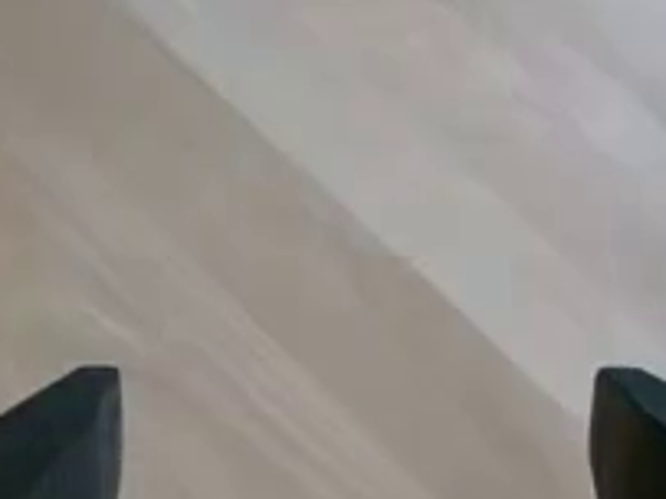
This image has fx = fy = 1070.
Is it more than 20 cm from the camera to pixel (592, 129)? Answer yes or no.
Yes.

closest to cam between pixel (100, 37) and pixel (411, 454)?
Comparing pixel (100, 37) with pixel (411, 454), the nearer to the camera is pixel (411, 454).

Could you work out the distance between pixel (132, 487) and pixel (129, 283)?
A straight line from pixel (132, 487) to pixel (129, 283) would be 4.7 cm long.

Compared with pixel (132, 487), is pixel (44, 77) farther from the camera? Answer yes or no.
Yes.

Which would the camera see as farther away: pixel (290, 195) or pixel (129, 283)?
Between pixel (290, 195) and pixel (129, 283), the object deeper in the scene is pixel (290, 195).

